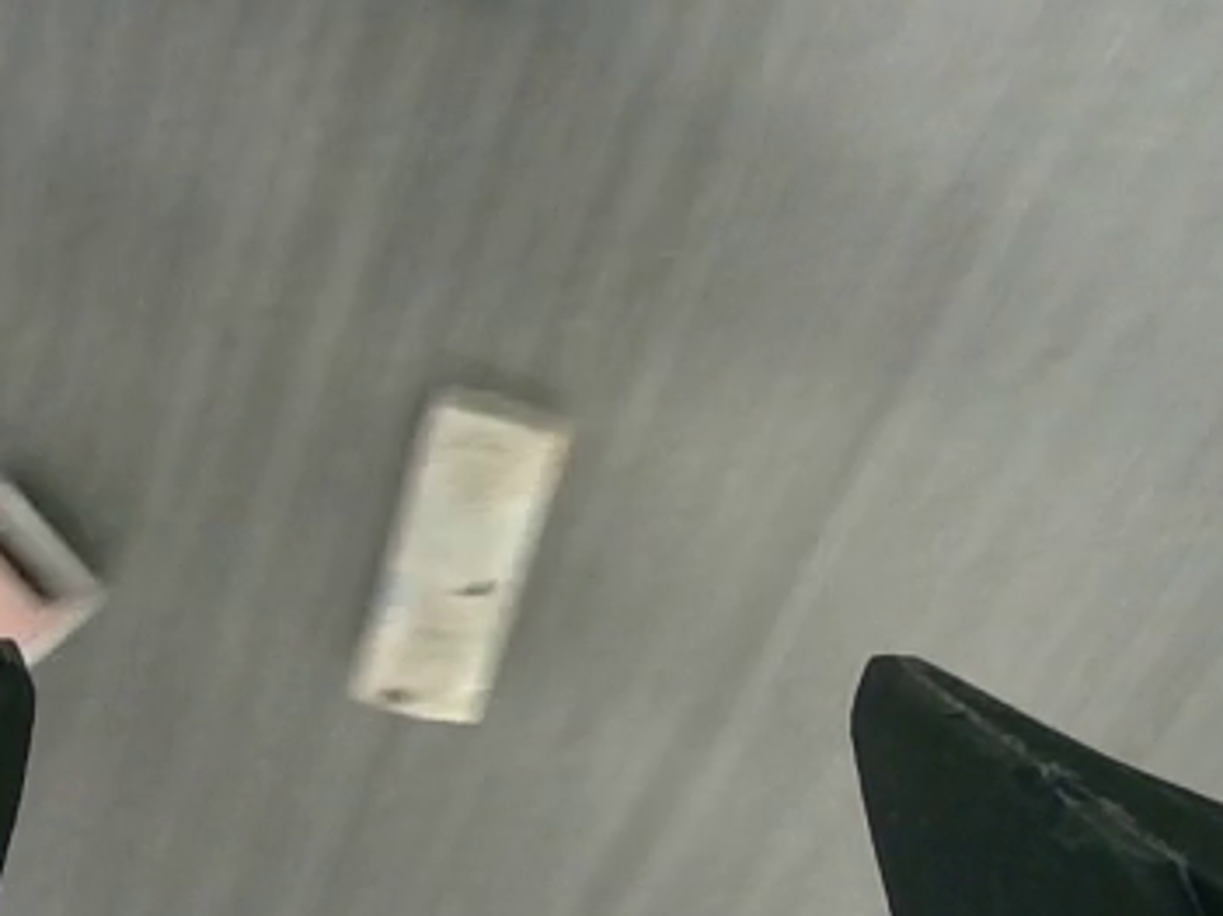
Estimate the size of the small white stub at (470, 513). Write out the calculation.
Actual size ≈ 5.4 cm
Edges: (406, 712), (507, 400)
Size in pixels = √((507 - 406)² + (712 - 400)²) = 328 px
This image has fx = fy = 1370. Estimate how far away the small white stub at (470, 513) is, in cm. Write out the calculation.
Distance = focal length · actual size / size in pixels = 1370 · 5.4 / 328 = 22.6 cm
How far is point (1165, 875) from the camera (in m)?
0.085
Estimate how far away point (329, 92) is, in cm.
20.2
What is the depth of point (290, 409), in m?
0.221
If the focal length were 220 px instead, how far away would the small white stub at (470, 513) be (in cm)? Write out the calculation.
Distance = focal length · actual size / size in pixels = 220 · 5.4 / 328 = 3.6 cm
